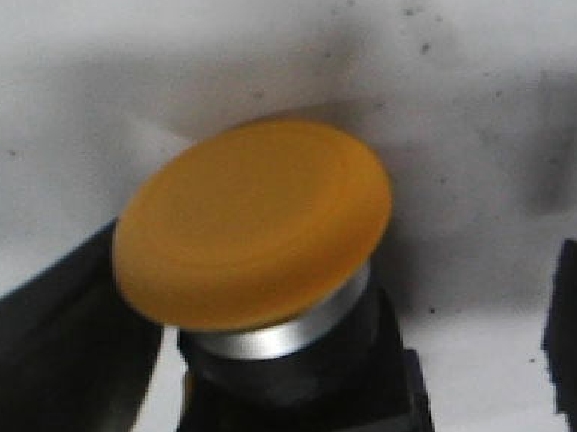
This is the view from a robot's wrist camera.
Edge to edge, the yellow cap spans 1.5 in.
